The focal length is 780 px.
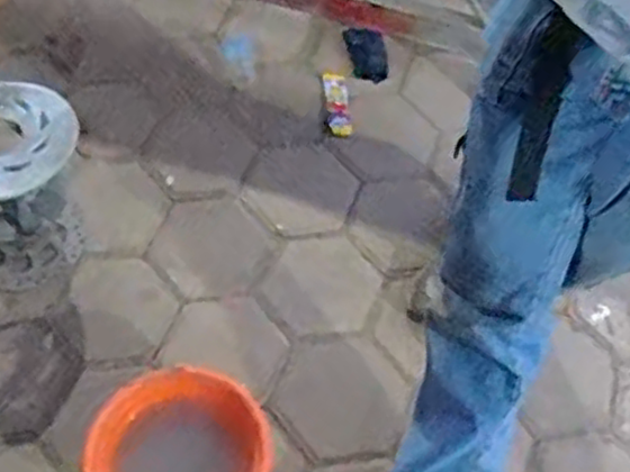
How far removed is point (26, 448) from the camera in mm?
1153

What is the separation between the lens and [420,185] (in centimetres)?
135.8

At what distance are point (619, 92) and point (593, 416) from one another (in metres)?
0.777

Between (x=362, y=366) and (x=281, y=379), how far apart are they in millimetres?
129

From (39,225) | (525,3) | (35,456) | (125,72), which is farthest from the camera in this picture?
(125,72)

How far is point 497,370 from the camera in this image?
90.5cm

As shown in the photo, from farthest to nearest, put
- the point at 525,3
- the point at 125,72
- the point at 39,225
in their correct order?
the point at 125,72, the point at 39,225, the point at 525,3

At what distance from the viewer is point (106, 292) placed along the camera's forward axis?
1.272 m

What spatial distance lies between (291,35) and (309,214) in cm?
39.0

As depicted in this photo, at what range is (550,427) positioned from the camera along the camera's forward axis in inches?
48.17

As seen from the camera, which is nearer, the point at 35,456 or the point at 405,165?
the point at 35,456

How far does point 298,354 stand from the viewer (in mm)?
1243

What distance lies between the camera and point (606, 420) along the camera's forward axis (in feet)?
4.034

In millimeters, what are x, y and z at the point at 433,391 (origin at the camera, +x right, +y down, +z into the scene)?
(146, 192, 961)

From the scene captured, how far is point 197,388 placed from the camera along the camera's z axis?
3.628 ft

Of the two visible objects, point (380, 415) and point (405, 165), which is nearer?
point (380, 415)

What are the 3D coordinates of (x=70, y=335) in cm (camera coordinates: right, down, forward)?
(-39.6, 16.1, 124.2)

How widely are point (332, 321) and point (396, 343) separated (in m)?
0.109

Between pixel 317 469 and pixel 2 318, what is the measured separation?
56.1 cm

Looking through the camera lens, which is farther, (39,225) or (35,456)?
(39,225)

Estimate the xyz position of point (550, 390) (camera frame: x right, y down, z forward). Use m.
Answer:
(0.378, 0.249, 1.263)

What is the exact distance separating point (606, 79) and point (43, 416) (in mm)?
953

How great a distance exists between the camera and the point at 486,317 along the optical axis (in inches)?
32.86
